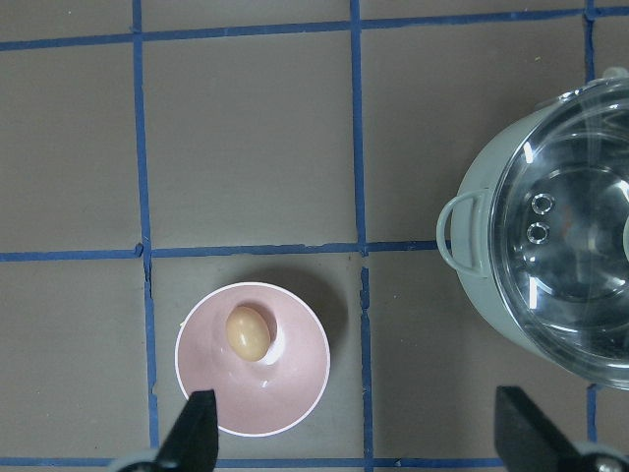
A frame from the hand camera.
Along the camera's viewing axis, the spot at pixel (609, 129) is 412 mm out.
The spot at pixel (241, 65) has a depth from the camera of 499 mm.
The distance from the spot at pixel (569, 217) to the spot at pixel (195, 92) is 411 mm.
The actual distance between the spot at pixel (406, 448) and the spot at pixel (241, 65) is close to 458 mm.
The image puts the spot at pixel (195, 92) at a depth of 503 mm.
